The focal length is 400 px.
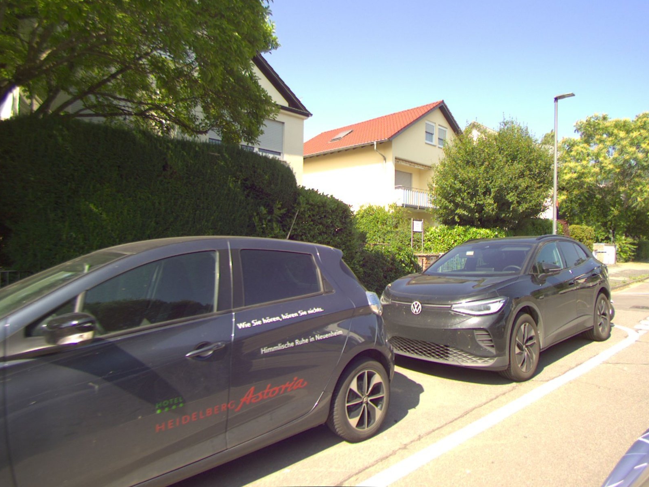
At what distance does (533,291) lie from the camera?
14.6 ft

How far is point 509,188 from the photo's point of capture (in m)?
14.8

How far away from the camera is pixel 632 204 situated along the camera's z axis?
95.2 feet

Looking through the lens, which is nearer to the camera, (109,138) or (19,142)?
(19,142)

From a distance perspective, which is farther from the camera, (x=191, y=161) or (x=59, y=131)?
(x=191, y=161)

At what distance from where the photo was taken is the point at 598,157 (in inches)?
1045

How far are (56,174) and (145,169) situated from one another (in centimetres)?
122

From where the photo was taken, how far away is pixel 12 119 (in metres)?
5.69

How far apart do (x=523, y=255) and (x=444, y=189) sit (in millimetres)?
11791

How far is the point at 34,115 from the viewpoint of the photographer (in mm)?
5941

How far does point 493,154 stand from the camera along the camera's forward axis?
1541 centimetres

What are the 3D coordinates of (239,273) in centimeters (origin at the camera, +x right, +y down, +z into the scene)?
(-55, 19, 265)

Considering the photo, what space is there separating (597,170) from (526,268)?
1055 inches

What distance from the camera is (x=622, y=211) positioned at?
92.4 ft

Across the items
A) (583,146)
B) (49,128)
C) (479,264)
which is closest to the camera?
(479,264)

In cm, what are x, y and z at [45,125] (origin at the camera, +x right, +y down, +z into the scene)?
(-400, -163, 580)

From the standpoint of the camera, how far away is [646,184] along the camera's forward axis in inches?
996

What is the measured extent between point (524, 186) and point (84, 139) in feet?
45.5

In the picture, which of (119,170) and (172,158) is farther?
(172,158)

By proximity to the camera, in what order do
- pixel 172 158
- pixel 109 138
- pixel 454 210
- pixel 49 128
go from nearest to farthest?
pixel 49 128 < pixel 109 138 < pixel 172 158 < pixel 454 210

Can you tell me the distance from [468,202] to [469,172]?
1.14 meters

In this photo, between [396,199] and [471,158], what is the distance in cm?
499

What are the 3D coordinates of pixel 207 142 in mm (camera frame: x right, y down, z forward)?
(-2177, -1799, 7468)
